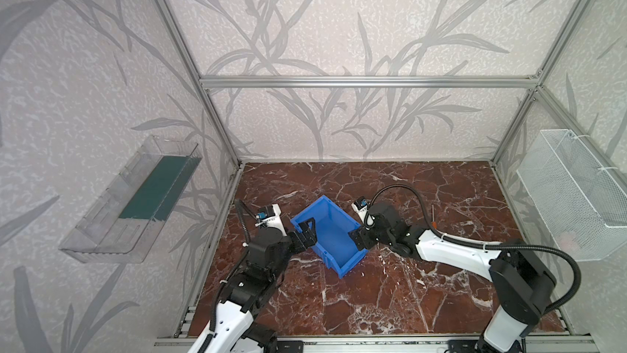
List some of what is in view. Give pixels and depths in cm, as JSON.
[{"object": "aluminium frame horizontal bar", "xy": [513, 82], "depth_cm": 95.6}]
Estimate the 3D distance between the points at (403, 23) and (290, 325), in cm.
97.6
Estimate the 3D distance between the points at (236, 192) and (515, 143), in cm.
118.6
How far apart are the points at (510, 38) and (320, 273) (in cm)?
98.2
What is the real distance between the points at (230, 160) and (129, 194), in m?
0.557
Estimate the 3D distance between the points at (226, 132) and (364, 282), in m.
0.808
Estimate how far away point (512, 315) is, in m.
0.498
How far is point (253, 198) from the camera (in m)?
1.108
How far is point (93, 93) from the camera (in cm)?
59.3
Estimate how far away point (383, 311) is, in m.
0.834
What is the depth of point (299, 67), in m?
0.943
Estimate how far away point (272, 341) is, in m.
0.664
